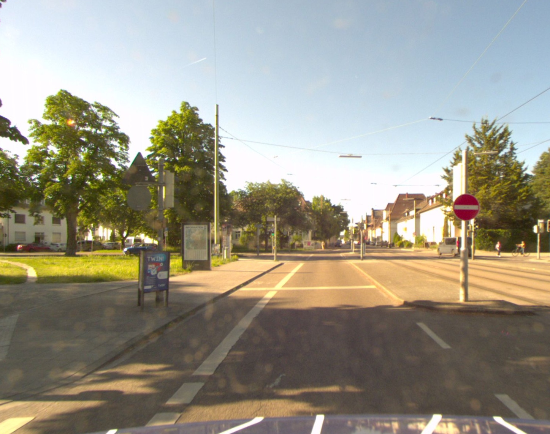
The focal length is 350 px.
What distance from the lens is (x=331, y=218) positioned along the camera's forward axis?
76.3 meters

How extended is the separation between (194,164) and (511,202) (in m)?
39.2

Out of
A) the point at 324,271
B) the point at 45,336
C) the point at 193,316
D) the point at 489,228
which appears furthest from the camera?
the point at 489,228

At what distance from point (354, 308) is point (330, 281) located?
5.63 meters

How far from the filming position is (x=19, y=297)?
1012cm

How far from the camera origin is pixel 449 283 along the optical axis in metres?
11.8

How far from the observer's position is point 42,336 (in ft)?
21.1

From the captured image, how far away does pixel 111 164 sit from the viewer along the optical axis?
114 feet

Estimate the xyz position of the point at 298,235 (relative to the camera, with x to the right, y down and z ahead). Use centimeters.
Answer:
(469, 341, 6120)

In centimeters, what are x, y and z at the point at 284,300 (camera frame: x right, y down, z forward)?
(33, 234, 951)

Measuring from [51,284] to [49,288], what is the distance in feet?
2.43

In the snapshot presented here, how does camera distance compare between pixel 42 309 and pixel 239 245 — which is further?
pixel 239 245

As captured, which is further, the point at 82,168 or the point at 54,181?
the point at 54,181

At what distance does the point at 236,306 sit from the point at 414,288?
17.7 ft

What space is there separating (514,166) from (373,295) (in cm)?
4048

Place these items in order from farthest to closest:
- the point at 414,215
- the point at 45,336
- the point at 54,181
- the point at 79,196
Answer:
the point at 414,215
the point at 54,181
the point at 79,196
the point at 45,336

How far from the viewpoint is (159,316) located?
304 inches

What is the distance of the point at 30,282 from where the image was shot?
560 inches

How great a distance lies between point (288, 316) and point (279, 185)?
52379mm

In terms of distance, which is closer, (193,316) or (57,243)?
(193,316)

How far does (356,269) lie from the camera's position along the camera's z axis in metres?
18.1

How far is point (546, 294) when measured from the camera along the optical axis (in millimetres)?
8981

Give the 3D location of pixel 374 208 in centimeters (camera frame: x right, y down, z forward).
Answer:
(1296, -105, 4280)
